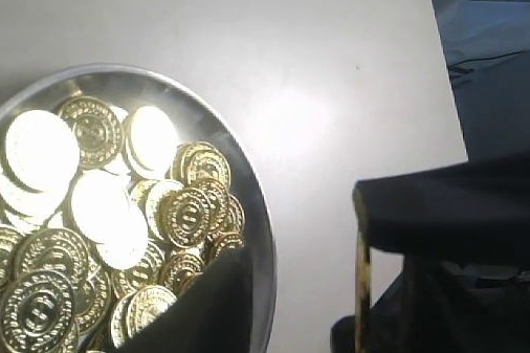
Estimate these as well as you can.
<question>Please, the length of the gold coin at (95, 127), in centimeters?</question>
<answer>3.4 centimeters</answer>
<question>Tell me how wide the gold coin at (95, 127) is. I need it in centimeters.</question>
<answer>2.4 centimeters</answer>
<question>How far away from the viewer does the gold coin at (95, 127) sit, in centimeters?</question>
<answer>25.2 centimeters</answer>
